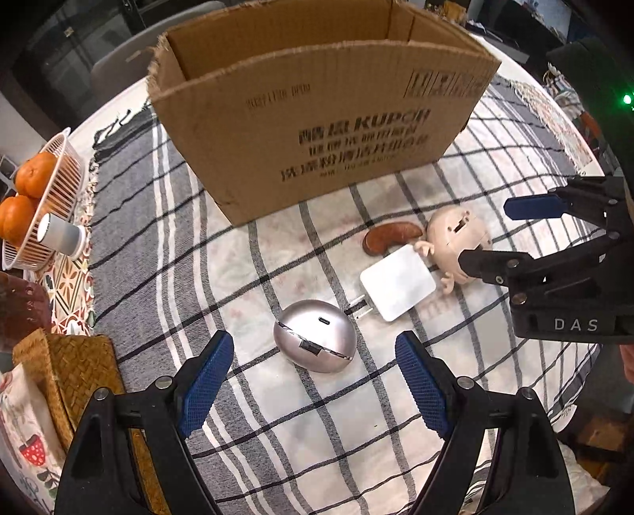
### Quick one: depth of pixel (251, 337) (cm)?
19.2 cm

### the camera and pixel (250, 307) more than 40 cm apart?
no

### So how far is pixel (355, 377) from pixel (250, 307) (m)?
0.105 m

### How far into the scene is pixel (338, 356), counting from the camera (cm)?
16.3 cm

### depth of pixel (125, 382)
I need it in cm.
17.8 cm

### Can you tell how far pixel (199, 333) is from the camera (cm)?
19.2 cm

